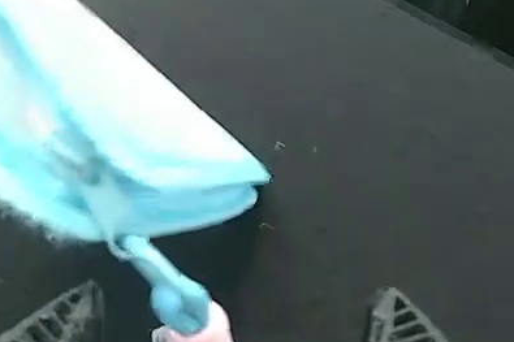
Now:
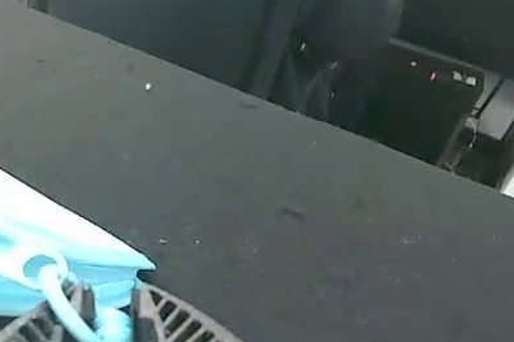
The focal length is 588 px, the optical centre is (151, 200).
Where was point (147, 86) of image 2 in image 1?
out of view
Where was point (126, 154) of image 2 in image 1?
[249, 44]
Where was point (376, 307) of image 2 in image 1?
[501, 251]
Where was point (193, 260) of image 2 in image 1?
[308, 170]
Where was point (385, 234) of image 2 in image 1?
out of view
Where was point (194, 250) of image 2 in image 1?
[311, 159]
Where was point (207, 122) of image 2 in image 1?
[341, 21]
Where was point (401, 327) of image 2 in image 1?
out of view
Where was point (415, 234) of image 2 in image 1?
out of view
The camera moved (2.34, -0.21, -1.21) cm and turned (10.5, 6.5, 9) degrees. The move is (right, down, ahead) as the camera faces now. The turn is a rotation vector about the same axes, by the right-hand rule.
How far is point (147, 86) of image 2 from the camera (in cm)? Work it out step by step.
Match in image 1: out of view, so can't triangulate
Estimated depth: about 43.6 cm
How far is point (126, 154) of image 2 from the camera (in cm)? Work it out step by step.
Match in image 1: (249, 44)
Lens distortion: small
Corrected for the turn = (249, 44) rotated by (-10.5, -6.5, -9) degrees = (163, 148)
Shift in x = 163 - 126 = 37 px
Pixels from centre = 163 - 151 = 12 px
Depth = (focal length * move right - pixels from centre * move ahead) / shift = (588 * 2.34 - 12 * (-1.21)) / 37 = (1375.92 - (-14.52)) / 37 = 1390.44 / 37 = 37.6 cm
